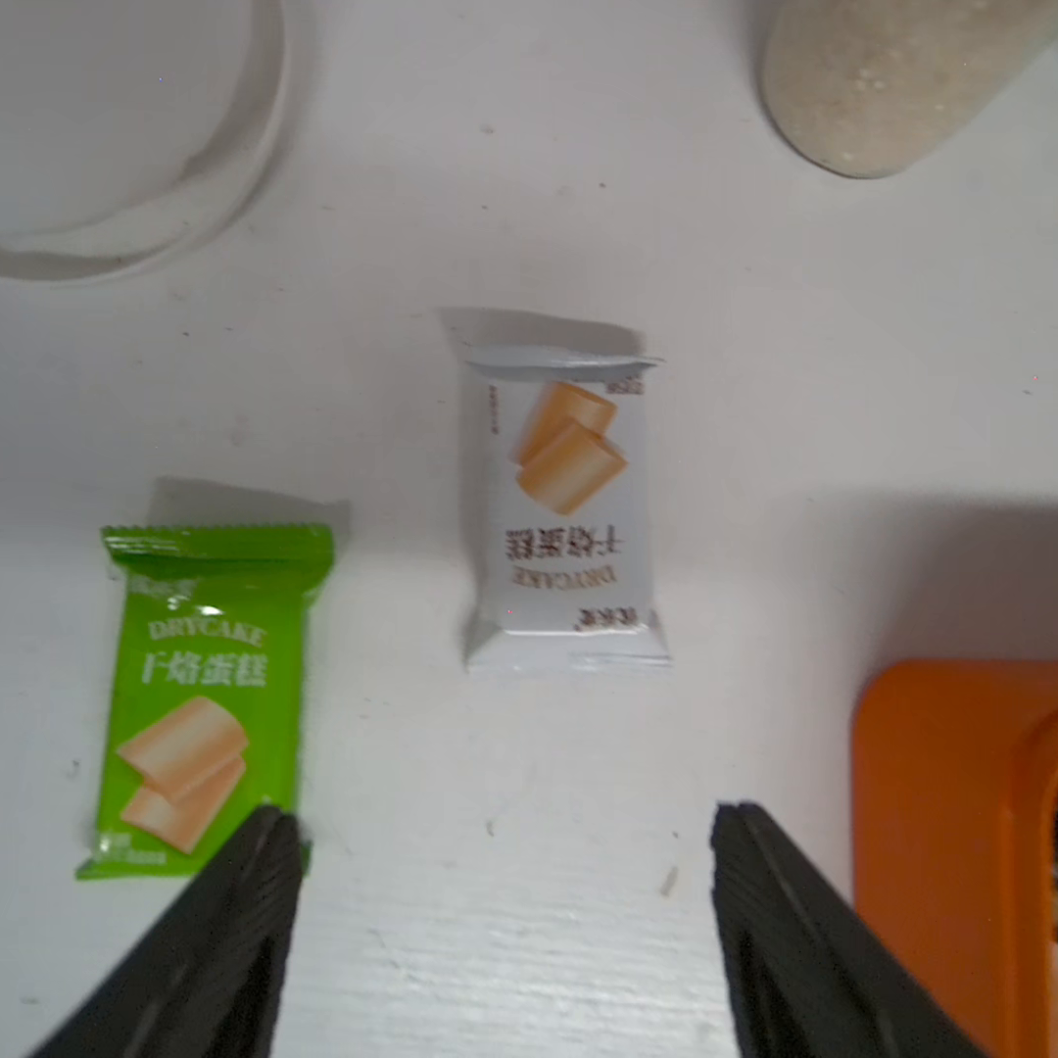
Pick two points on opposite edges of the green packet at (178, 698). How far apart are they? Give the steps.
Real span ≈ 4.4 cm
Endpoints: (112, 694), (301, 707)
Span in pixels = √((301 − 112)² + (707 − 694)²) = 189 px
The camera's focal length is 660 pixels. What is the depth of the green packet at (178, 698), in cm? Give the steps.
Distance from the camera = focal length × real span ÷ span in pixels = 660 × 4.4 ÷ 189 = 15.4 cm
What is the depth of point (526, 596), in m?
0.170
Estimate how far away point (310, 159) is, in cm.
19.1
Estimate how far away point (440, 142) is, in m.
0.195
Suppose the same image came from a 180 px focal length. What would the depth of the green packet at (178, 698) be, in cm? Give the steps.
Distance from the camera = focal length × real span ÷ span in pixels = 180 × 4.4 ÷ 189 = 4.2 cm
